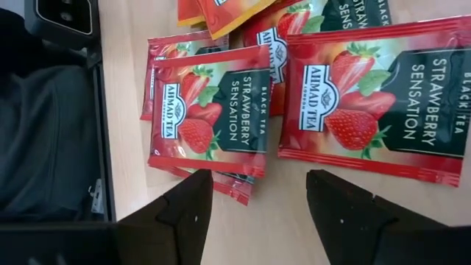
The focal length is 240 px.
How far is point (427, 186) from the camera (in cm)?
9.7
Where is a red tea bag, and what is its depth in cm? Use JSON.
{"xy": [193, 43], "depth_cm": 16.2}
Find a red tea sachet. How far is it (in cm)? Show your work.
Pixel: (378, 101)
Endpoints: (371, 170), (383, 27)
Apparent size = sqrt((383 - 371)^2 + (170 - 27)^2) = 144 px
Real size: about 6.4 cm
Depth = focal length * real size / apparent size = 240 * 6.4 / 144 = 10.7 cm
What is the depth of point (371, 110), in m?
0.105
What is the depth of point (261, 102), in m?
0.114
